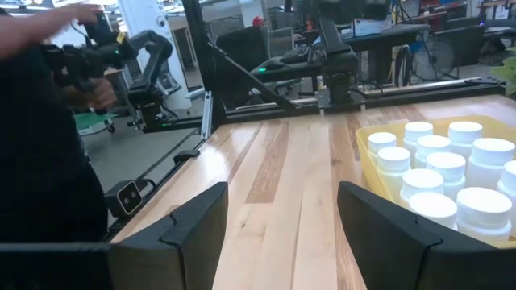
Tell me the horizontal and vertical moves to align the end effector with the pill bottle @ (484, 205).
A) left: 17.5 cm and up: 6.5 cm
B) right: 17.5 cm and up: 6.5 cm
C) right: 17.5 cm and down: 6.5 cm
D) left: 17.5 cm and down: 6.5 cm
C

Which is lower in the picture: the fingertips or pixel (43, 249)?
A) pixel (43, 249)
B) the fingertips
A

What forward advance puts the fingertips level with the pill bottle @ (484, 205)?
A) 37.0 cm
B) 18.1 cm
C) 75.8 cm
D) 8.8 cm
D

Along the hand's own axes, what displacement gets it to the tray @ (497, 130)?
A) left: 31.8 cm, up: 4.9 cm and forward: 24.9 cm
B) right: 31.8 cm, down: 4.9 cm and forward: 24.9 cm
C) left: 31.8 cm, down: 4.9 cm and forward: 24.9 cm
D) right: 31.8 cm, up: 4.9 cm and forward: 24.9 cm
B

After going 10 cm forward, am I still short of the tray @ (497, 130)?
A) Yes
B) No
A

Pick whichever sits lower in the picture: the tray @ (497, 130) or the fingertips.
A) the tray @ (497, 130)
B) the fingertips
B

